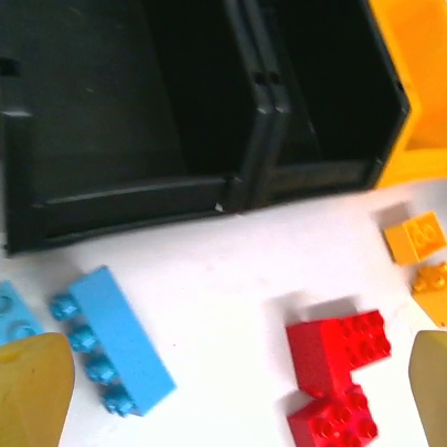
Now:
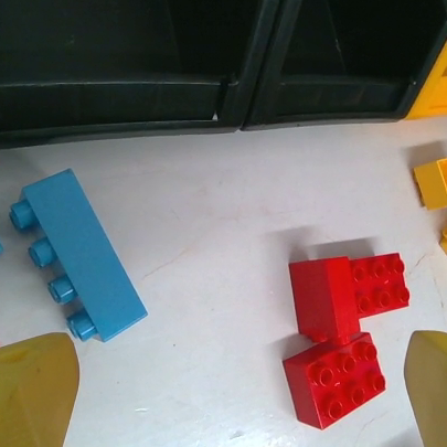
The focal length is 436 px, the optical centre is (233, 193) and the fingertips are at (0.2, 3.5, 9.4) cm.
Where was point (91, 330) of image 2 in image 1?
[130, 407]
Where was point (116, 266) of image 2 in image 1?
[149, 347]
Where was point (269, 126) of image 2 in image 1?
[263, 208]
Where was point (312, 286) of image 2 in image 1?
[308, 346]
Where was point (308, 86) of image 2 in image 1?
[294, 173]
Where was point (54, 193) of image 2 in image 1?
[95, 288]
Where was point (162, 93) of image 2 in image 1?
[177, 193]
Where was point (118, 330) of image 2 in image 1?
[154, 405]
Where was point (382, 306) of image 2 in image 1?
[369, 359]
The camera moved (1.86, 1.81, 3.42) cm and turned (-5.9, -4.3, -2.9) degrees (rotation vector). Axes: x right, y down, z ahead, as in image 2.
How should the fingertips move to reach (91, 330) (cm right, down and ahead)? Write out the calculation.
Match in image 1: (130, 407)
Lens distortion: small
Corrected for the turn = (130, 407) rotated by (5.9, 4.3, 2.9) degrees = (159, 347)
Disparity in x = 159 − 91 = 68 px
Pixels from centre = 159 − 233 = -74 px
Depth = (focal length × move right − pixels from centre × move ahead) / disparity = (436 × 1.86 − (-74) × 3.42) / 68 = (810.96 − (-253.08)) / 68 = 1064.04 / 68 = 15.6 cm
Right of the camera = (x − centre x) × depth / focal length = (91 − 233) × 15.6 / 436 = -5.1 cm
Down from the camera = (y − centre y) × depth / focal length = (330 − 193) × 15.6 / 436 = 4.9 cm
From the fingertips = (right, down, depth) − fingertips = (-5.1, 4.9, 15.6) − (0.2, 3.5, 9.4) = (-5.3, 1.4, 6.2) cm
Would the fingertips close on that exact spot? no
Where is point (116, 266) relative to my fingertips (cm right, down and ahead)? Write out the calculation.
Match in image 1: (149, 347)
Lens distortion: small
Corrected for the turn = (149, 347) rotated by (5.9, 4.3, 2.9) degrees = (178, 293)
Disparity in x = 178 − 116 = 62 px
Pixels from centre = 178 − 233 = -55 px
Depth = (focal length × move right − pixels from centre × move ahead) / disparity = (436 × 1.86 − (-55) × 3.42) / 62 = (810.96 − (-188.1)) / 62 = 999.06 / 62 = 16.1 cm
Right of the camera = (x − centre x) × depth / focal length = (116 − 233) × 16.1 / 436 = -4.3 cm
Down from the camera = (y − centre y) × depth / focal length = (266 − 193) × 16.1 / 436 = 2.7 cm
From the fingertips = (right, down, depth) − fingertips = (-4.3, 2.7, 16.1) − (0.2, 3.5, 9.4) = (-4.5, -0.8, 6.7) cm
Would the fingertips close on that exact spot? no
